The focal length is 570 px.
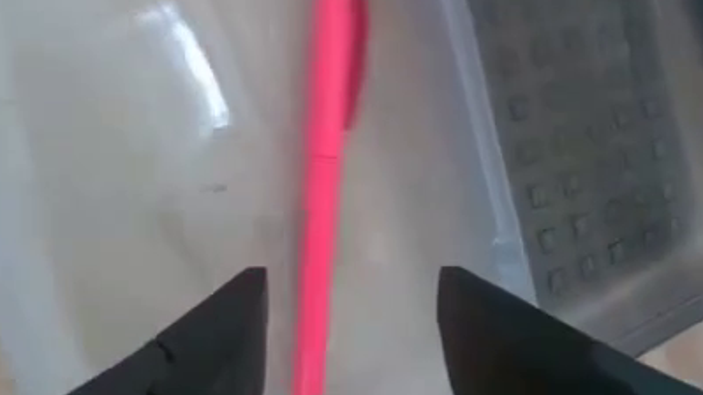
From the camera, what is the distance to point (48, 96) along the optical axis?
0.471 feet

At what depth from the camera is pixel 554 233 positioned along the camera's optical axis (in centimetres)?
22.0

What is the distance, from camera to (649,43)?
0.800ft

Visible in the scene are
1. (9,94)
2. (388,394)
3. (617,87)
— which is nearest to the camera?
(9,94)

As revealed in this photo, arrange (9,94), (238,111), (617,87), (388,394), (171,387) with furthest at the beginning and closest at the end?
(617,87) > (388,394) > (238,111) > (9,94) > (171,387)

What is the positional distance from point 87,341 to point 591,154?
7.49 inches

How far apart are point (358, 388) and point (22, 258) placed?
0.107 m

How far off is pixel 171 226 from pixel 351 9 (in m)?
0.082

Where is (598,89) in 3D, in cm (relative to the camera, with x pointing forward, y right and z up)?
(23.1, 9.5, 4.2)

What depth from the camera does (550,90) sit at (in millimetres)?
220

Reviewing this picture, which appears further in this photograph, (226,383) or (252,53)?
(252,53)

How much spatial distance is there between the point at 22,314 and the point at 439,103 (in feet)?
0.439

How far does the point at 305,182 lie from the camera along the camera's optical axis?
0.174 m

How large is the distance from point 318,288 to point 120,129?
7.2cm

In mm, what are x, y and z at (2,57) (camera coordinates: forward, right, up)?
(139, -91, 36)

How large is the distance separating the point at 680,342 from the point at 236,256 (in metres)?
0.203

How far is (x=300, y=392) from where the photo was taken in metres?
0.169

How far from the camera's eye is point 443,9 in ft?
0.535

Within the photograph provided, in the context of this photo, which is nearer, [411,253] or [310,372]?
[310,372]

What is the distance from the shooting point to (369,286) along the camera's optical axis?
0.184 meters

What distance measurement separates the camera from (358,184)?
18.1cm

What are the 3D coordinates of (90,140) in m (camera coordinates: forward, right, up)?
(0.148, -0.070, 0.015)

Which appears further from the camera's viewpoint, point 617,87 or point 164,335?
point 617,87
